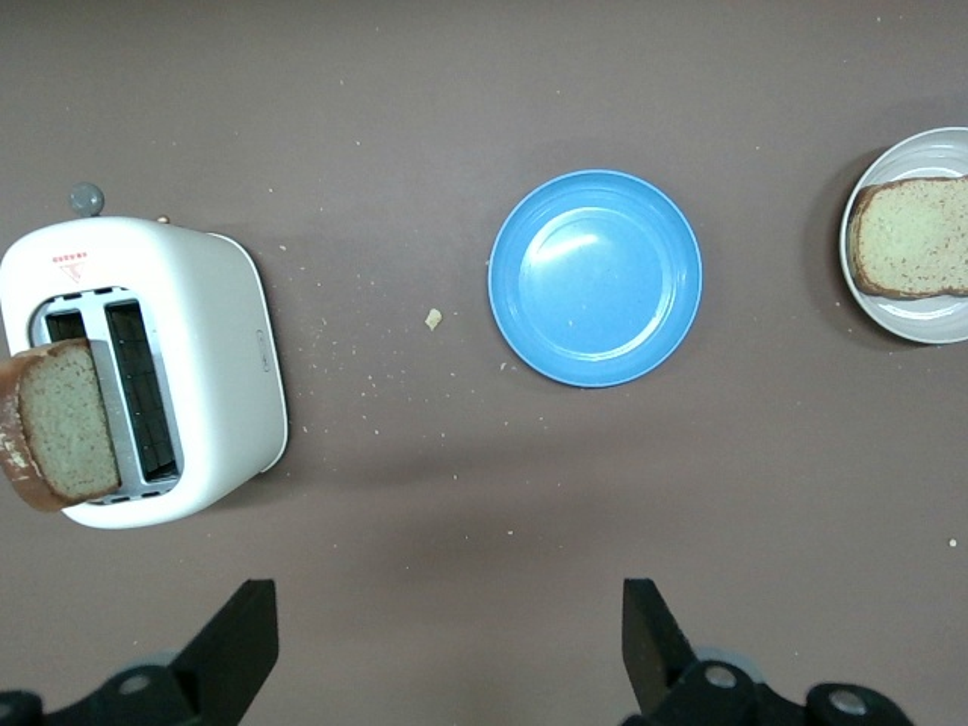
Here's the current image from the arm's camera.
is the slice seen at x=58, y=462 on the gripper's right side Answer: no
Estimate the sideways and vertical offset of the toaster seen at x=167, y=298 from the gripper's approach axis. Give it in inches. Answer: left: 8.4; up: 3.5
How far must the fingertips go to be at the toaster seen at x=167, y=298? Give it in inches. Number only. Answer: 13.3
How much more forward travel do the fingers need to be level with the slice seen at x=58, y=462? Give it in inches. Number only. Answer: 7.7
